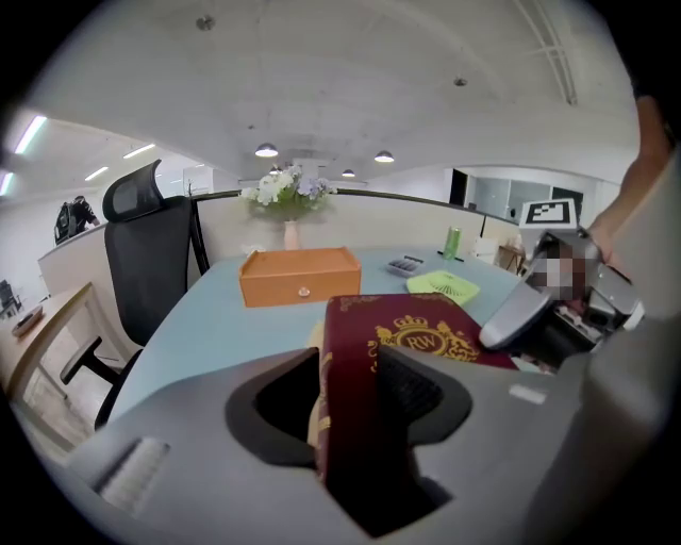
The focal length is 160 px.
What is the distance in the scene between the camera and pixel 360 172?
6213 mm

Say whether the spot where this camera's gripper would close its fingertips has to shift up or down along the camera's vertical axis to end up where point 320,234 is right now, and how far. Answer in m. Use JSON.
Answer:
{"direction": "up", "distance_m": 0.198}

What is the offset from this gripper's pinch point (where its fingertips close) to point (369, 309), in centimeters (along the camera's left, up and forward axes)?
(-1.7, 1.6, 3.4)

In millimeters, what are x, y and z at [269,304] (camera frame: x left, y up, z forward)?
(147, -73, 300)

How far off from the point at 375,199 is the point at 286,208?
0.392m

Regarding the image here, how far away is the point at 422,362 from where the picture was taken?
0.211 ft

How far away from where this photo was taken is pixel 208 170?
311.4cm

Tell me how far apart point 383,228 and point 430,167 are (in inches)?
178.69

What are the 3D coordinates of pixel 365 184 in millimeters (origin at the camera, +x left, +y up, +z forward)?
(-1008, 3756, 6607)

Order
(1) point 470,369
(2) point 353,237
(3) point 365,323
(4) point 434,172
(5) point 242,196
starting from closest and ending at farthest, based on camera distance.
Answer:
(1) point 470,369 < (3) point 365,323 < (5) point 242,196 < (2) point 353,237 < (4) point 434,172

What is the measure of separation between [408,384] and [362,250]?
0.657m

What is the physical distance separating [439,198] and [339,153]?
3.937 metres

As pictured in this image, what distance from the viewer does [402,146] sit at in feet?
13.187

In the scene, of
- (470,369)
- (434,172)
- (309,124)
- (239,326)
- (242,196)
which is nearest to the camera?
(470,369)

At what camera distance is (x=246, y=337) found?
224 millimetres

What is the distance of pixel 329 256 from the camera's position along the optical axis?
389mm

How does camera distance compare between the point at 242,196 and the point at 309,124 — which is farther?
the point at 309,124

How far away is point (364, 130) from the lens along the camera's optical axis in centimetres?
377.8

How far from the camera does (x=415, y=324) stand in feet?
0.422

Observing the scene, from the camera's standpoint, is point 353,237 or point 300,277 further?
point 353,237

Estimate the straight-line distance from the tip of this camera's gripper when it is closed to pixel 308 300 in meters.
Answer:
0.224

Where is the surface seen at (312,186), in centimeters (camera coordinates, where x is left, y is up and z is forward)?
(10.1, 27.2, 49.1)

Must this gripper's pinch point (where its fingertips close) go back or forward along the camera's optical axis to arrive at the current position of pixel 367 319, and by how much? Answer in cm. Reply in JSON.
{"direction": "forward", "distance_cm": 2.4}

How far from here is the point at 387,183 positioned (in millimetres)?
5645

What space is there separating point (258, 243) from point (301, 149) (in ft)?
19.840

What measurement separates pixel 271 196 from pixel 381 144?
581.4 cm

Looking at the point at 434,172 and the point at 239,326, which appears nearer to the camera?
the point at 239,326
